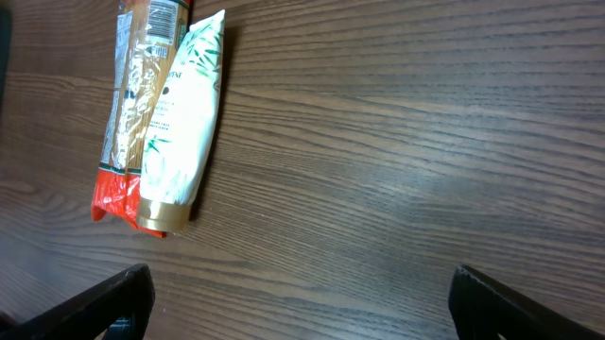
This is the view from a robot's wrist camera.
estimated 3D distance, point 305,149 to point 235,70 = 11.3 cm.
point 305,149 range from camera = 27.3 cm.
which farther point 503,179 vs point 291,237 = Point 291,237.
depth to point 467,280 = 8.5 cm.
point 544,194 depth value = 20.3 cm.
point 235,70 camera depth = 30.7 cm.
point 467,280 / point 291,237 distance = 19.8 cm.
